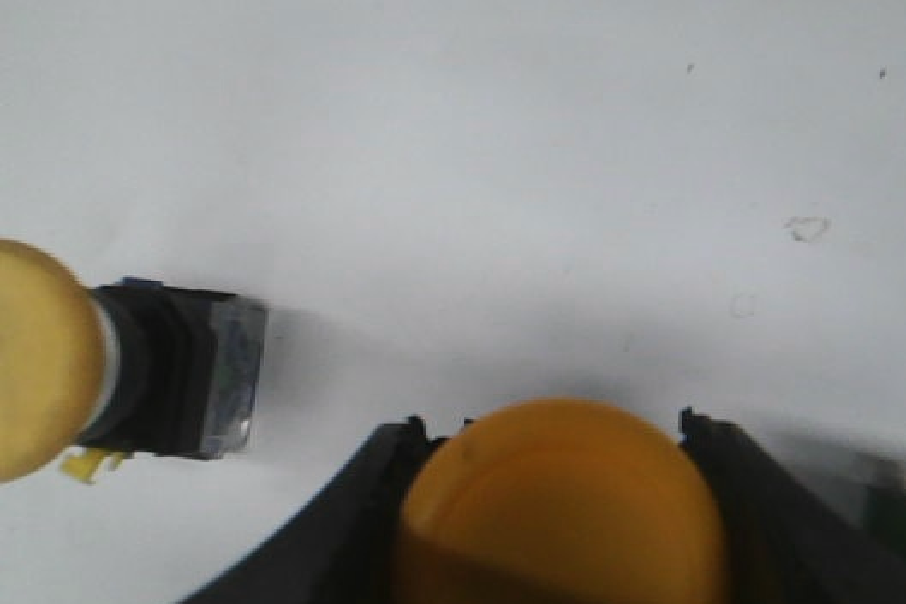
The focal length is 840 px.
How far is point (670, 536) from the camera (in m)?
0.098
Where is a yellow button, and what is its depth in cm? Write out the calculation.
Pixel: (560, 598)
Endpoints: (394, 567), (725, 567)
Size in the image = 725 − 394 = 331 px
Physical size ≈ 3.9 cm
Distance from the camera = focal length × physical size / size in the image = 840 × 3.9 / 331 = 9.9 cm
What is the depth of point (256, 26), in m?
0.213
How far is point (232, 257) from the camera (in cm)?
20.6
